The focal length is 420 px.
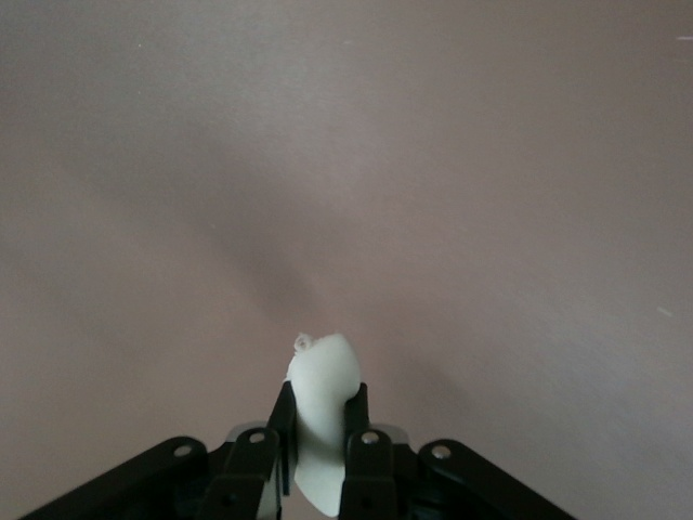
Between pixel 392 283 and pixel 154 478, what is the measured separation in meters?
0.197

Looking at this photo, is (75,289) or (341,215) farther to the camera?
(75,289)

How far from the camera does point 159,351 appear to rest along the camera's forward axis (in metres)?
0.304

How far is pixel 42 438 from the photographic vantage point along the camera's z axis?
32.5 centimetres

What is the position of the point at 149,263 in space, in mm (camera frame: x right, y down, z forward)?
(-142, -1, 297)

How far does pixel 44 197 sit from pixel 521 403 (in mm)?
364

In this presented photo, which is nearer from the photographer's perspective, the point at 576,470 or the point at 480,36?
the point at 480,36

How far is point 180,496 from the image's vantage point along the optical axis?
106 millimetres

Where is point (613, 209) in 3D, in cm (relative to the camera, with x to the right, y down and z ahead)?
(16.2, -3.4, 25.7)

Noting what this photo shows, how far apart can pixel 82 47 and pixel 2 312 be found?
205mm

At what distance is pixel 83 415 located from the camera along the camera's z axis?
0.318m

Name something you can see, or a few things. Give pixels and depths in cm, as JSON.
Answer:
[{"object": "pale bun", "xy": [323, 407], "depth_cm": 13.9}]

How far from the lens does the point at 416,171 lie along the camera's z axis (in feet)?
0.880

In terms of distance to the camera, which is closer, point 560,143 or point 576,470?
point 560,143

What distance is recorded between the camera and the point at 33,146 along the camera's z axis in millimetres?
298

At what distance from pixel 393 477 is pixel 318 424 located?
43 mm

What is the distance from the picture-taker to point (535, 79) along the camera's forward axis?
0.253m

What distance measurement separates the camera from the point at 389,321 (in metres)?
0.281
